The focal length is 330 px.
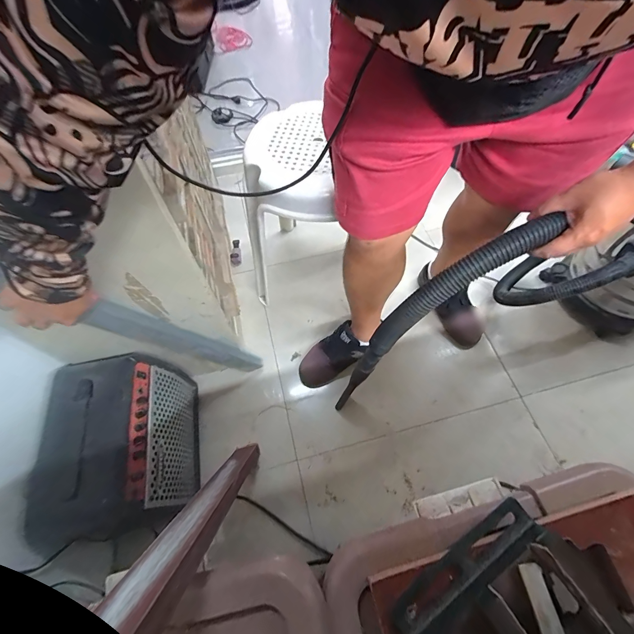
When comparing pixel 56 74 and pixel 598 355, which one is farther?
pixel 598 355

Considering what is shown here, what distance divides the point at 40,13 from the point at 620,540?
0.67 m

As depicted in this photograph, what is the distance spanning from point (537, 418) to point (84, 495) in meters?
0.99

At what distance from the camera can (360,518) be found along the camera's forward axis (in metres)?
0.72

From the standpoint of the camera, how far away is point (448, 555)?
353mm

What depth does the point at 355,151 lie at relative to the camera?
1.467 feet

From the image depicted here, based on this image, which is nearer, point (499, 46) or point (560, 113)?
point (499, 46)

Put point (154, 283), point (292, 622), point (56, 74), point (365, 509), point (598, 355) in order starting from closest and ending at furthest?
1. point (56, 74)
2. point (292, 622)
3. point (154, 283)
4. point (365, 509)
5. point (598, 355)

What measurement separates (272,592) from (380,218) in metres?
0.50

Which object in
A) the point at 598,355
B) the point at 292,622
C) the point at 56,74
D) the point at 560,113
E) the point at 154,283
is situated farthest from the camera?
the point at 598,355

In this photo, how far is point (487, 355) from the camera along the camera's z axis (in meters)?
0.92

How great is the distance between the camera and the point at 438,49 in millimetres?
228

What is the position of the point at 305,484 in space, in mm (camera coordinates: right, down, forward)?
(-28, 393, 762)

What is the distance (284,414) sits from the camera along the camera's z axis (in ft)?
2.77

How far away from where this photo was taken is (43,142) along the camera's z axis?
22.4cm

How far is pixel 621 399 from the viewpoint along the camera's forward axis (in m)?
0.89

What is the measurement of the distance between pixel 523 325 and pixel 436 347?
273mm

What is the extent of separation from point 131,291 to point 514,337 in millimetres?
977

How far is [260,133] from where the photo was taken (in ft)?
2.30

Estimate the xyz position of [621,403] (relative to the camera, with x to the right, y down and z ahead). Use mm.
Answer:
(827, 234, 883)

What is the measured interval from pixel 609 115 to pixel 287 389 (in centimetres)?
79.1

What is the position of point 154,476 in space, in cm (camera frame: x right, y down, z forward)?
(-30.3, 29.6, 60.5)

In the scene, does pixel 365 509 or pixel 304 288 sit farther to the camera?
pixel 304 288
